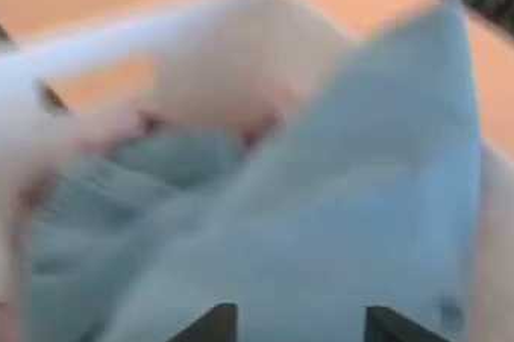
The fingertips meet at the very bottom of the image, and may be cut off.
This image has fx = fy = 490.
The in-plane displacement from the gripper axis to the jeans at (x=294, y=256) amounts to 0.013 meters right and 0.049 meters down.
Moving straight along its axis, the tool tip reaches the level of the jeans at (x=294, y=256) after 0.160 meters.
